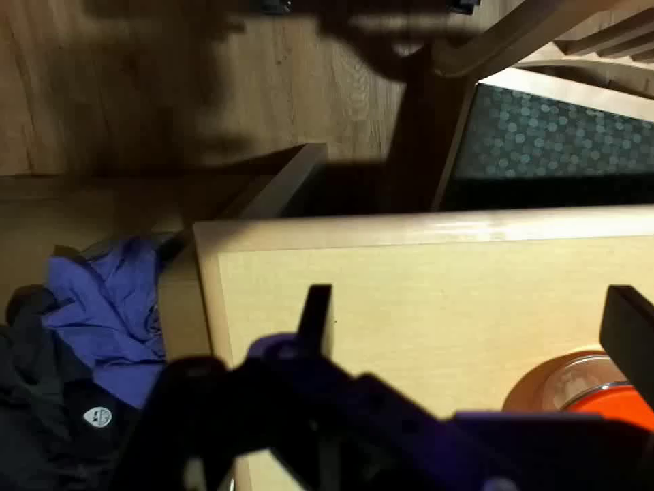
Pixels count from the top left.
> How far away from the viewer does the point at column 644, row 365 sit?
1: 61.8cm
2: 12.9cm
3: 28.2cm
2
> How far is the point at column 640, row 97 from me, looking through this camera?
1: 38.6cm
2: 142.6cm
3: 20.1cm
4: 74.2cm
4
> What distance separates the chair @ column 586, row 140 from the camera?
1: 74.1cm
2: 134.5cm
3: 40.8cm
1
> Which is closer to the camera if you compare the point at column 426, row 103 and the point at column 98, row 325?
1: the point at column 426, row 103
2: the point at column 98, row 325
2
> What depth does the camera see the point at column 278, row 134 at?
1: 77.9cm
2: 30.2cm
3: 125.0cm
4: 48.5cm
3
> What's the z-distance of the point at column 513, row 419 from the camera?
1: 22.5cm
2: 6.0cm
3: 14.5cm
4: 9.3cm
4
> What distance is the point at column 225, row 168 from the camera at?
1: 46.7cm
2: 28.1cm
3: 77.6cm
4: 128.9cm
4
